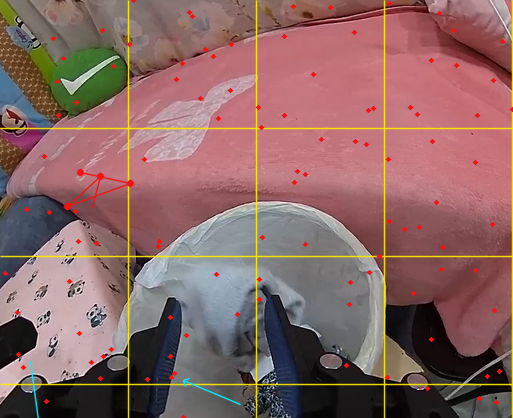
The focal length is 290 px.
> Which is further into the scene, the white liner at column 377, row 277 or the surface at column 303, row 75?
The surface at column 303, row 75.
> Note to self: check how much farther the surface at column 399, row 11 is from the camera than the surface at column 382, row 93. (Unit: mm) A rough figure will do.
Around 238 millimetres.
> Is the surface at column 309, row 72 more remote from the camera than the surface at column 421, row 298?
Yes.
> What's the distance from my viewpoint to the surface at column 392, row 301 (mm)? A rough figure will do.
Around 351 millimetres.
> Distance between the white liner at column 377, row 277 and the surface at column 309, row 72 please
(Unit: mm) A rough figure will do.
Around 383 millimetres.
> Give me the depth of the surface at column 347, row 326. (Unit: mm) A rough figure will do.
Around 329 millimetres.
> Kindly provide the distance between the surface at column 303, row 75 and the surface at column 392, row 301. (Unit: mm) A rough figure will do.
Around 376 millimetres.
